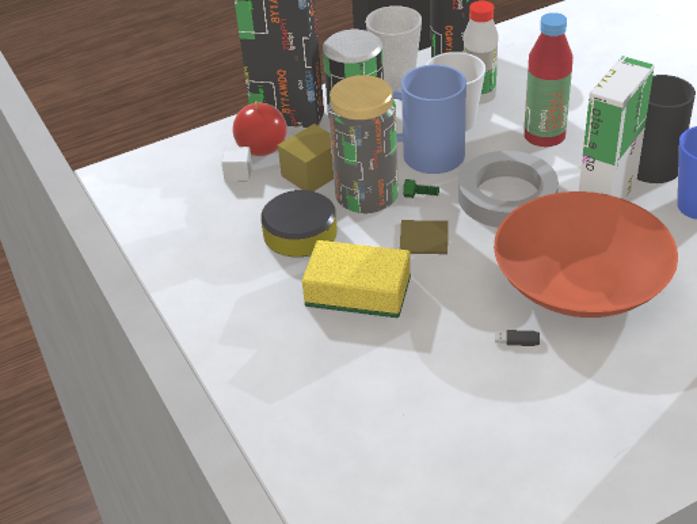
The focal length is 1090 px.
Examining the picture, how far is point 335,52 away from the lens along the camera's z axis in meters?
1.336

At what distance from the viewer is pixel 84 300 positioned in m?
0.703

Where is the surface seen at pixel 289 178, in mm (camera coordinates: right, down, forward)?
(-71, -101, 1328)

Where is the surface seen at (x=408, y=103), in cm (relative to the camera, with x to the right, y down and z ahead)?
(7.0, -18.4, 127.7)

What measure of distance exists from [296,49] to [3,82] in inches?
24.25

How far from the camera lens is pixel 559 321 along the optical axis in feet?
3.719

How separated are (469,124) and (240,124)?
0.946 feet

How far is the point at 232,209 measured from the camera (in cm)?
129.8

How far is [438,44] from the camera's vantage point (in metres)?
1.475

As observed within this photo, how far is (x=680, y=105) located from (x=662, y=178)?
0.101 m

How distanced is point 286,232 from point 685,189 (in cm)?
44.6

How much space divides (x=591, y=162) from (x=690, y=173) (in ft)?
0.356

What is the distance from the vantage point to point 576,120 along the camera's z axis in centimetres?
139.2

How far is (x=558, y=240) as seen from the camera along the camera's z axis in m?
1.211

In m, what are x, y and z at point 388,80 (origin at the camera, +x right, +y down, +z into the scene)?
(0.053, -0.240, 1.451)

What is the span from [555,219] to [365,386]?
30.3 cm

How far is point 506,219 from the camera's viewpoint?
46.65 inches

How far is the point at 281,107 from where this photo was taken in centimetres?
139.9
